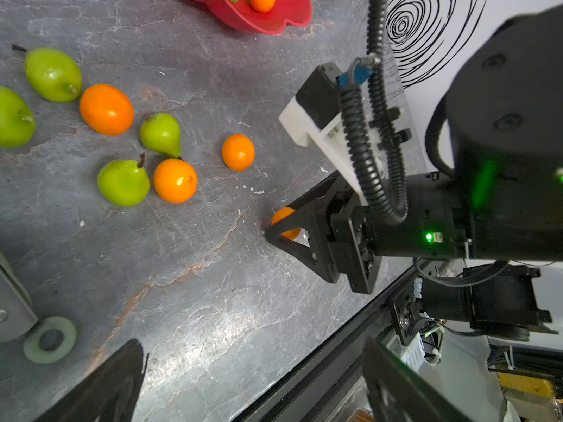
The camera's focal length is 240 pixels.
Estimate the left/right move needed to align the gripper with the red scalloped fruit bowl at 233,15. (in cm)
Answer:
1.8 cm to the left, approximately.
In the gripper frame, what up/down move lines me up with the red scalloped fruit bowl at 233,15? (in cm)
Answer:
You'd move 14.3 cm up.
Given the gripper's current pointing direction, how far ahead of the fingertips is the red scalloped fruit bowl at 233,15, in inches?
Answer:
Close to 8.5 in.
